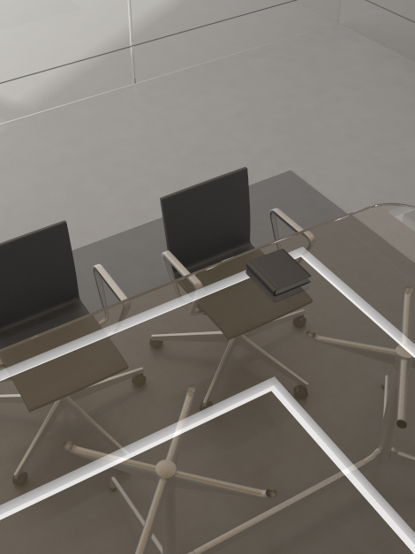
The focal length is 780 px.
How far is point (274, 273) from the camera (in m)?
2.866
